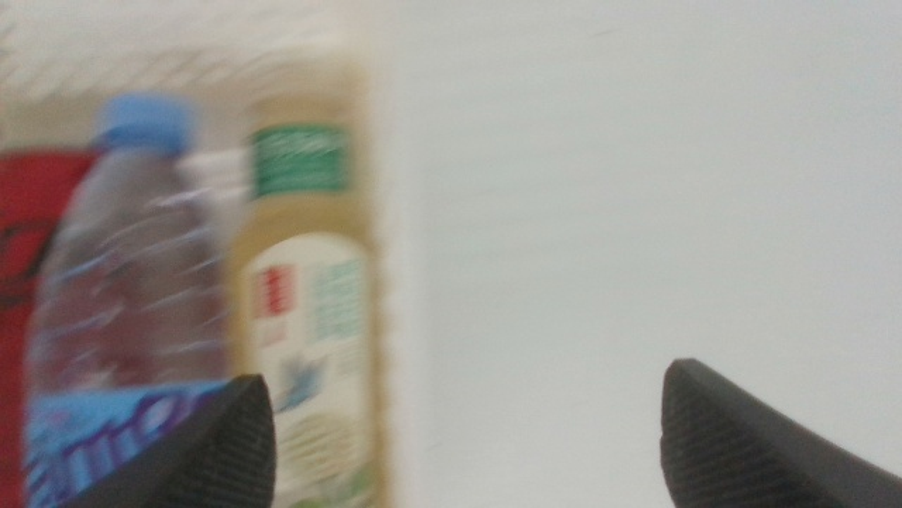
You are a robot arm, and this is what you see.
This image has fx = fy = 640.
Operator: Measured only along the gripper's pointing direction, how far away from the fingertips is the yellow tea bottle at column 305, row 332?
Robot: 12.2 centimetres
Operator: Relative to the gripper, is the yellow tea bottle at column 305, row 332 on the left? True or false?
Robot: true
